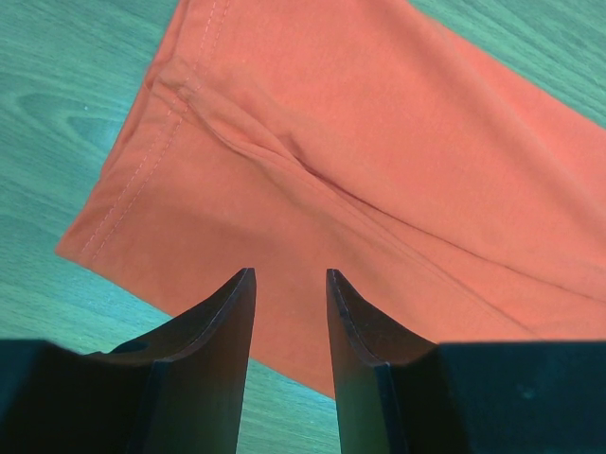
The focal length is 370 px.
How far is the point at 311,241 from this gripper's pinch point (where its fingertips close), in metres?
0.063

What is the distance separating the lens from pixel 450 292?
0.227 m

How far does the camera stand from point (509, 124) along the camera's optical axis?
223 mm

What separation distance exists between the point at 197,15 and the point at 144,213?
105 mm

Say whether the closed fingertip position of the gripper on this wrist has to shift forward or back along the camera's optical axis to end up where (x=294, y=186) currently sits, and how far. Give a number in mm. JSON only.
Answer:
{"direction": "forward", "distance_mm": 56}

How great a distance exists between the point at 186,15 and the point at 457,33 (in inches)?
5.96

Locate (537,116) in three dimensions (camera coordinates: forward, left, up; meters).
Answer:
(0.226, -0.143, 0.071)

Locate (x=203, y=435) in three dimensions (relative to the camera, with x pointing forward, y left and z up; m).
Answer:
(0.075, 0.021, -0.041)

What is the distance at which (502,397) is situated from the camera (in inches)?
1.20

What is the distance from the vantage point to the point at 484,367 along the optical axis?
0.105 feet

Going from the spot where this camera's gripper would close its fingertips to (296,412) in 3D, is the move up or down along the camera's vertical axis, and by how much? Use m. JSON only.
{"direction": "down", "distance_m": 0.089}

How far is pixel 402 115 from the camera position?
0.212 metres

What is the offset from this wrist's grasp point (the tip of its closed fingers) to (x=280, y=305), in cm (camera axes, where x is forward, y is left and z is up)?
(6.2, 0.8, -2.4)

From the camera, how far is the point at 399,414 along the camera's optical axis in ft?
0.155

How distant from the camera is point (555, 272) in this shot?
9.36 inches

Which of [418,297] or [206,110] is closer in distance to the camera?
[206,110]

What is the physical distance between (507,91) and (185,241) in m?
0.208

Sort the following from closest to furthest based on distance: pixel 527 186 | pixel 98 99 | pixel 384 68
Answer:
pixel 98 99 → pixel 384 68 → pixel 527 186

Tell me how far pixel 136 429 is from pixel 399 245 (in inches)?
7.27

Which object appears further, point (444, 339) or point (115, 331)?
point (444, 339)

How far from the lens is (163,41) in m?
0.188

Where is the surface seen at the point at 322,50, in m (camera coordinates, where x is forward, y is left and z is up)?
(0.201, -0.009, 0.099)

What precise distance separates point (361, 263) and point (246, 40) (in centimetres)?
13.7

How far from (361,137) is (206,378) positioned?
0.165m

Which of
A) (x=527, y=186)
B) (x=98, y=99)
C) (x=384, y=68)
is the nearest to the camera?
(x=98, y=99)

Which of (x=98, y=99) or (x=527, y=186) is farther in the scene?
(x=527, y=186)

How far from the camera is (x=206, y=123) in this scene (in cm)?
19.5
